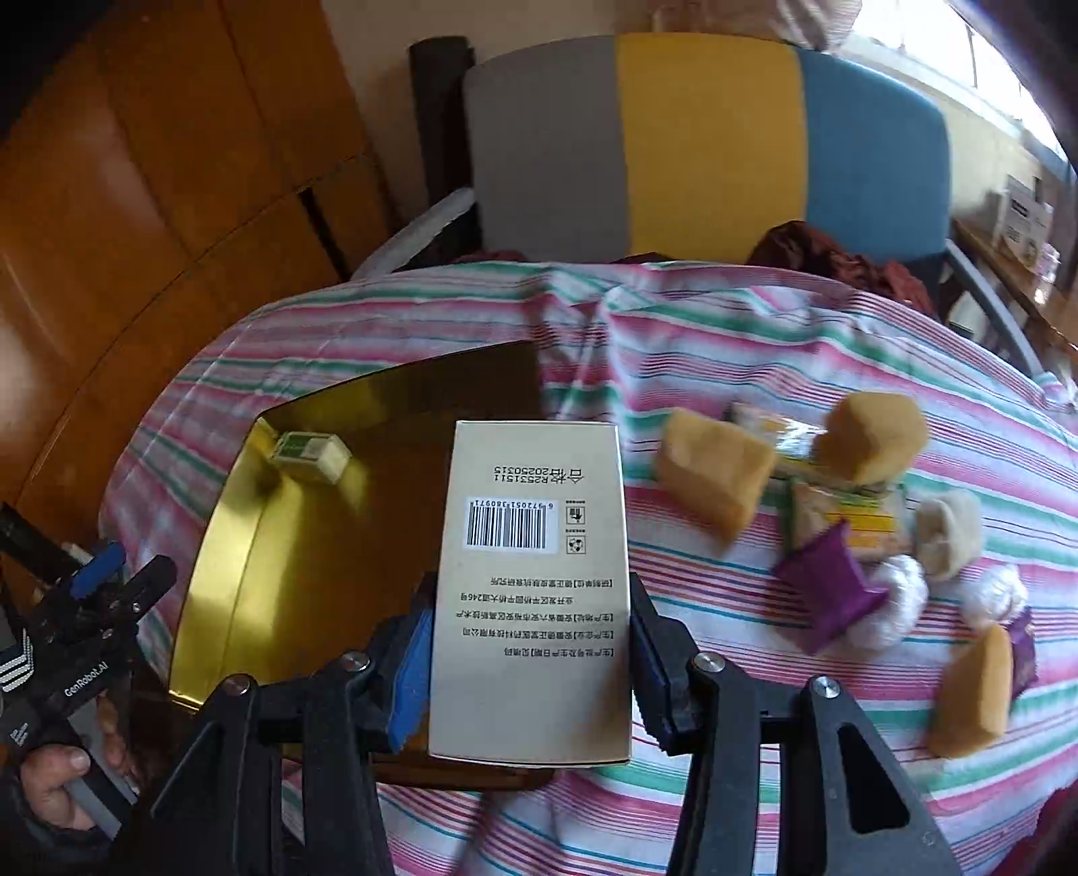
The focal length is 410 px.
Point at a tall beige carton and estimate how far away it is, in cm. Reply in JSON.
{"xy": [533, 587], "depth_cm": 10.3}
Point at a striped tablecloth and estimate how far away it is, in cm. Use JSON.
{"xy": [742, 351], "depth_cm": 31.7}
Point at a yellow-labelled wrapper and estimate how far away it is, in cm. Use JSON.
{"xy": [849, 516], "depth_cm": 19.6}
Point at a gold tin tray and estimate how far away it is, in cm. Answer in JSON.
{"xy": [223, 540], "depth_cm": 27.1}
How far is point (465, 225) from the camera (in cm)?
91.9
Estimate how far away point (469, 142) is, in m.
0.75
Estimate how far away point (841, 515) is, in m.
0.20
